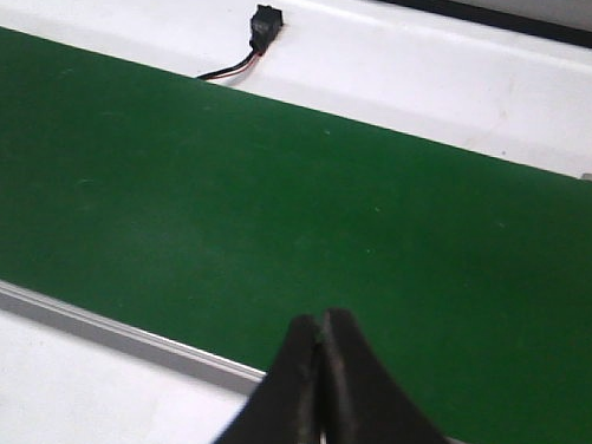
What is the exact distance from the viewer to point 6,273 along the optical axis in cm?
29.6

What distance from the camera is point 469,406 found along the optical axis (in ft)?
0.826

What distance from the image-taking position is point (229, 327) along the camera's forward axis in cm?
27.5

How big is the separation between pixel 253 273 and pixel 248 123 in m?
0.093

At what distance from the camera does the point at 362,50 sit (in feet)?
1.456

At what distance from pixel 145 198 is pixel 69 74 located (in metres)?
0.105

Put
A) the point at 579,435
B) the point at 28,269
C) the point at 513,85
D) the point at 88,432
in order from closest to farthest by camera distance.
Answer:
1. the point at 579,435
2. the point at 28,269
3. the point at 88,432
4. the point at 513,85

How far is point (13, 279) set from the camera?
0.965 ft

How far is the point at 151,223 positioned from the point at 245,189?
0.051m

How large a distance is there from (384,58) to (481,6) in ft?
0.298

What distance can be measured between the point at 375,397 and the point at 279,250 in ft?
0.693

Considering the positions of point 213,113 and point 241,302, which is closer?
point 241,302

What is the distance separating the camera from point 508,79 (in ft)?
1.381

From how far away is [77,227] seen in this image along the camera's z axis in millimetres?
306

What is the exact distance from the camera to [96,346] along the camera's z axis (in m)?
0.348

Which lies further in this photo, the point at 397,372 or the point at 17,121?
the point at 17,121

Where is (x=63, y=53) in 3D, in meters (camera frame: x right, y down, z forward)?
(-0.144, -0.104, 0.365)

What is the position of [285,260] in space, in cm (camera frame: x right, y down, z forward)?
(-0.5, 1.9, 29.0)

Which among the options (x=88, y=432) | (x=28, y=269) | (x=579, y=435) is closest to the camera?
(x=579, y=435)

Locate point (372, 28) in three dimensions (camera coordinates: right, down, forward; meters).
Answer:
(0.061, -0.154, 0.455)

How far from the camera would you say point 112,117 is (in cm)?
33.9

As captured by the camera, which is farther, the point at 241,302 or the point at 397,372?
the point at 241,302

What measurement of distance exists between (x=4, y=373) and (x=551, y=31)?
44.4cm
